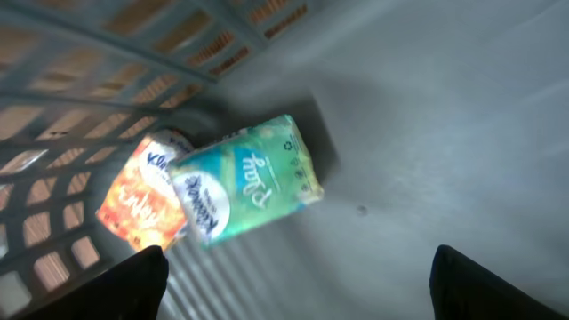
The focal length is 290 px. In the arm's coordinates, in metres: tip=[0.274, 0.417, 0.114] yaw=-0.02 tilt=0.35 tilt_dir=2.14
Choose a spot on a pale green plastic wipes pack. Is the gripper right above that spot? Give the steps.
Pale green plastic wipes pack: at (245, 181)
Where the gripper would land: (308, 202)
Error right in the image ≈ -0.032 m
Error up in the image ≈ 0.012 m
Image right, in the arm's axes = (cos(yaw), sin(yaw)) = (cos(-0.02), sin(-0.02)) = (1.000, -0.020)
Image up, in the arm's axes = (-sin(yaw), cos(yaw)) = (0.020, 1.000)
Move = error right * image right + error up * image up = -0.032 * (1.000, -0.020) + 0.012 * (0.020, 1.000) = (-0.032, 0.013) m
New position = tip + move = (0.274, 0.417) + (-0.032, 0.013) = (0.242, 0.430) m
Distance to move = sqrt((-0.032)^2 + 0.013^2) = 0.035 m
Lined up (within 0.02 m)? 0.035 >= 0.02, so no
